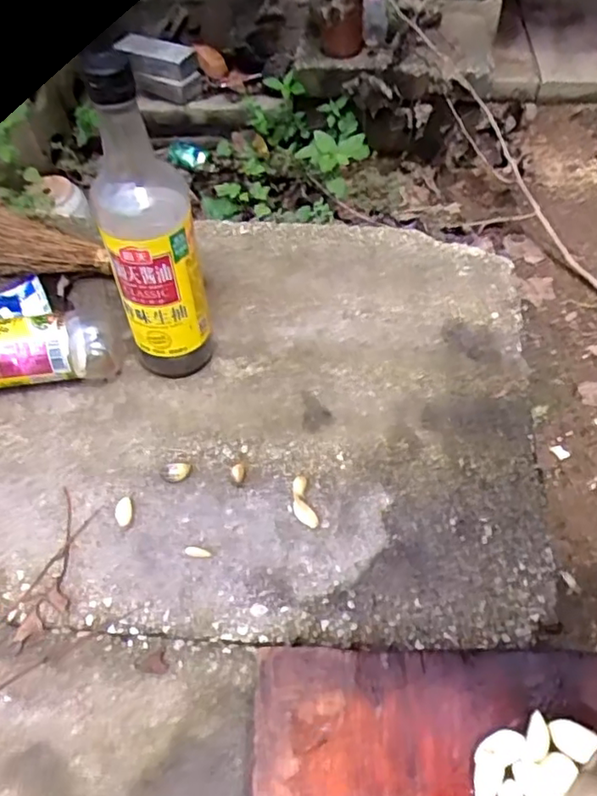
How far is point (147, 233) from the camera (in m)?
0.471
